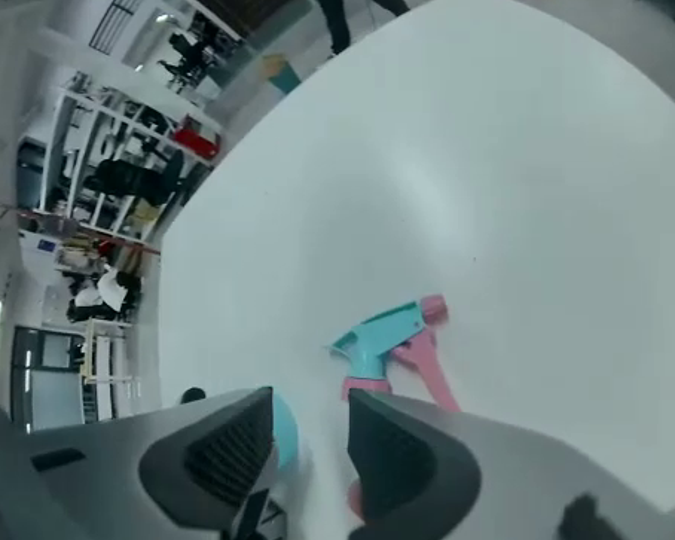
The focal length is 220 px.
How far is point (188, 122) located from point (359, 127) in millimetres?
3007

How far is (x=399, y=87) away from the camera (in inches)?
8.50

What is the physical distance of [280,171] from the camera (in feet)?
0.916

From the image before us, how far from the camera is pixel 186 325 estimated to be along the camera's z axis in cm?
32.0

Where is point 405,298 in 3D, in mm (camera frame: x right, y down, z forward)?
(51, 21, 165)

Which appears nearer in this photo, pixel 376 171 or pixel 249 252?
pixel 376 171

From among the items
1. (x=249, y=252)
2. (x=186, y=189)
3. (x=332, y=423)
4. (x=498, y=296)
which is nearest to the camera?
(x=498, y=296)

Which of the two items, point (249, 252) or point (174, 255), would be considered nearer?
point (249, 252)

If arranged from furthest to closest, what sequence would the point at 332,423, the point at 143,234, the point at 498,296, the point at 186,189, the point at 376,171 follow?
1. the point at 143,234
2. the point at 186,189
3. the point at 376,171
4. the point at 332,423
5. the point at 498,296

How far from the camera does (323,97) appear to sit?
10.91 inches

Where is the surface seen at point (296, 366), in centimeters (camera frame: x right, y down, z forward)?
(-3.7, 9.1, 19.6)

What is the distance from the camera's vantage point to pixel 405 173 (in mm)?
190

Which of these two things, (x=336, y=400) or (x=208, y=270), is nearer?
(x=336, y=400)

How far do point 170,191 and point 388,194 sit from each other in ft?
8.532

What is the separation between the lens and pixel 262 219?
275 mm

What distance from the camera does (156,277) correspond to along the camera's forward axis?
2654 mm

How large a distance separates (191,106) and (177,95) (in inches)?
8.56

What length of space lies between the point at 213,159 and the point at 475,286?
123.20 inches

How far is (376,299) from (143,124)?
346.1 centimetres

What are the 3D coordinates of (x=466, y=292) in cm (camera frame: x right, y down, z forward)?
(8.8, 1.4, 14.5)

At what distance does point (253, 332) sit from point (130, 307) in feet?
14.476

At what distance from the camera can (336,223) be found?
0.700 feet

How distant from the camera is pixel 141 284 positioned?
3010mm
